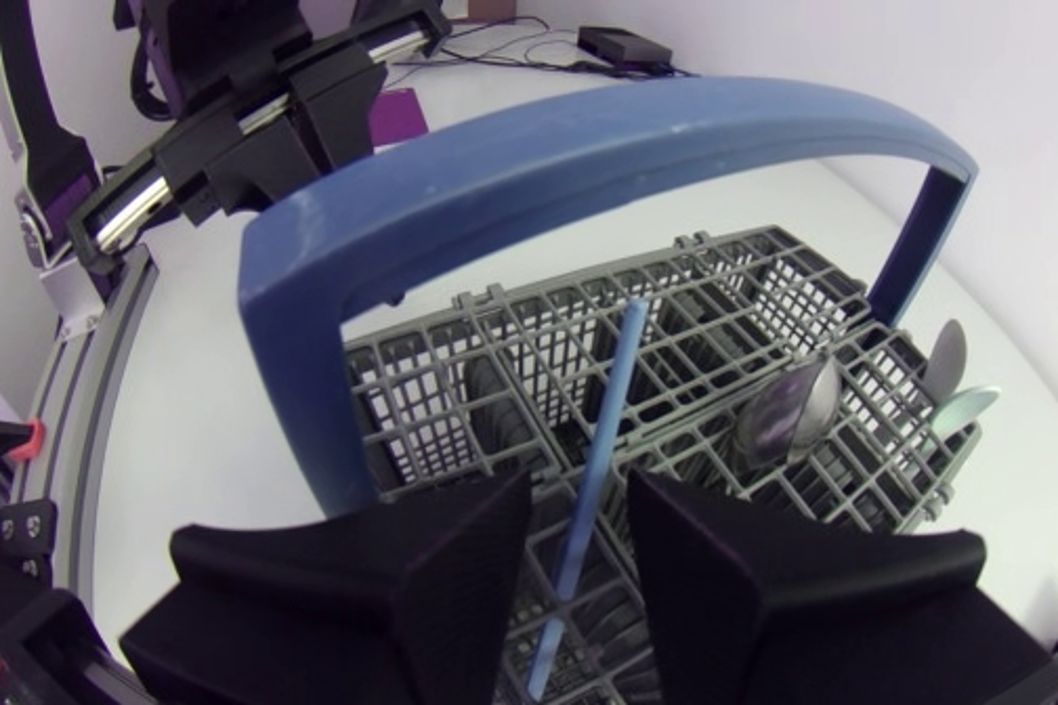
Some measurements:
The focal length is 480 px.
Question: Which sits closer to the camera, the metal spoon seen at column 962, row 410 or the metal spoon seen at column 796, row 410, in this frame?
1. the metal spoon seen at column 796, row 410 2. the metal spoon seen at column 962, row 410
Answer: 1

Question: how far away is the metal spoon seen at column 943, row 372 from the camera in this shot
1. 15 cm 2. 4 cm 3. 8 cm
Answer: 1

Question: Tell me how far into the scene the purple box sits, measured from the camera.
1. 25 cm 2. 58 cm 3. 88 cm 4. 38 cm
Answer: 2

